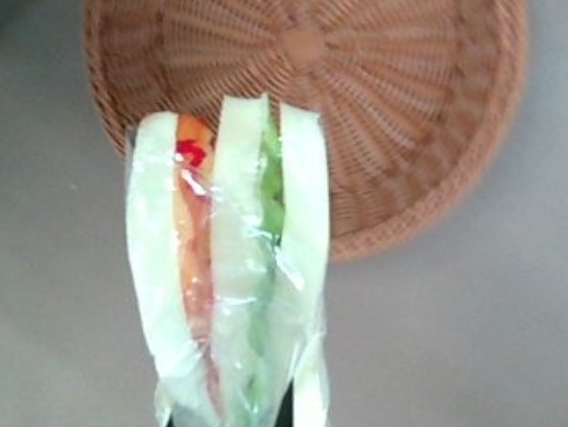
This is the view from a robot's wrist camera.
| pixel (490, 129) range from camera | 39.9 cm |
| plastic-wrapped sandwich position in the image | (228, 259) |
